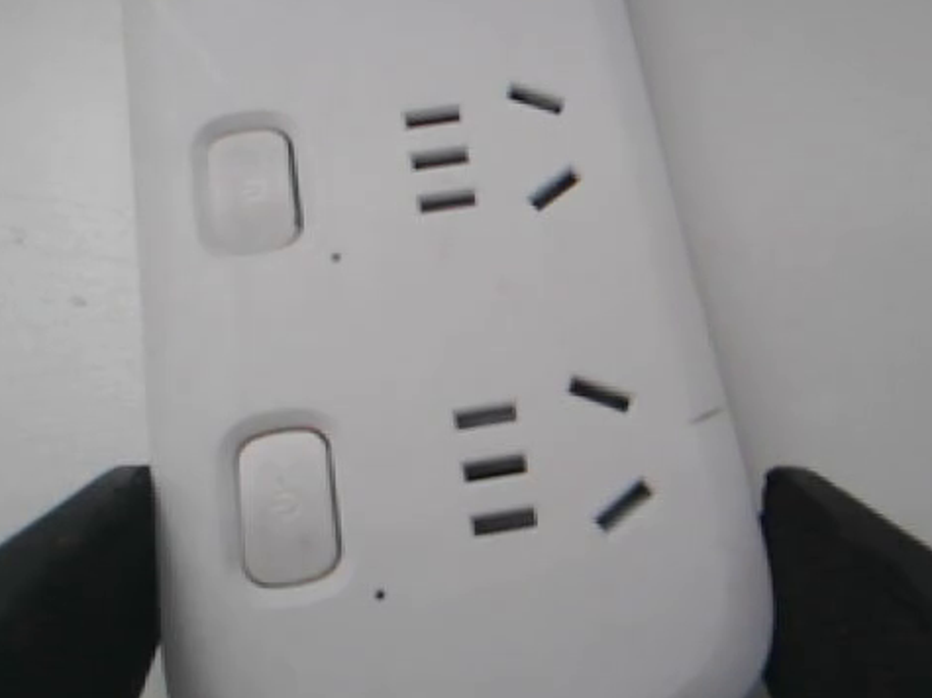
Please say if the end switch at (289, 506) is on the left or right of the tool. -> left
